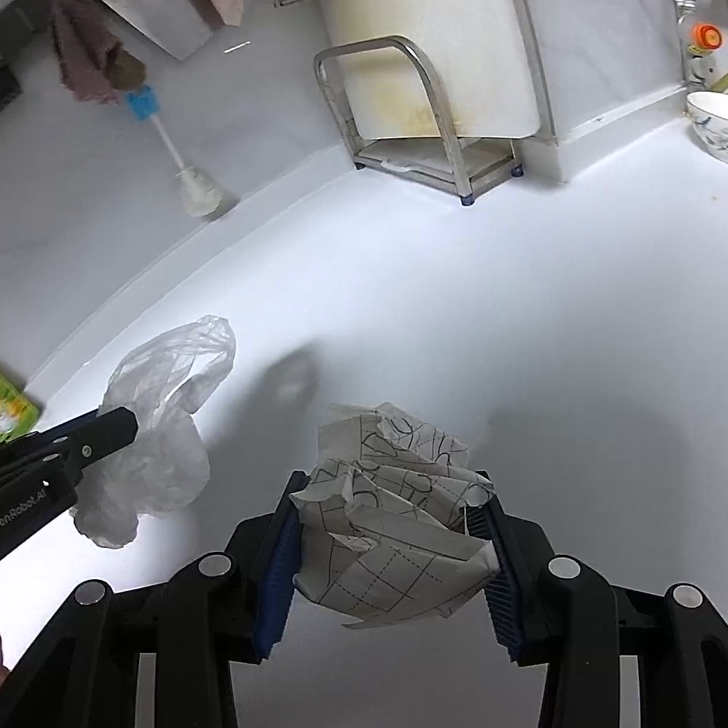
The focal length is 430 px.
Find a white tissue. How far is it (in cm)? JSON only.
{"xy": [387, 555], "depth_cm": 8.8}
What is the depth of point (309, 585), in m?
0.09
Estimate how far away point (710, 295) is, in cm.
22.0
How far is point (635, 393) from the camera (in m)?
0.20
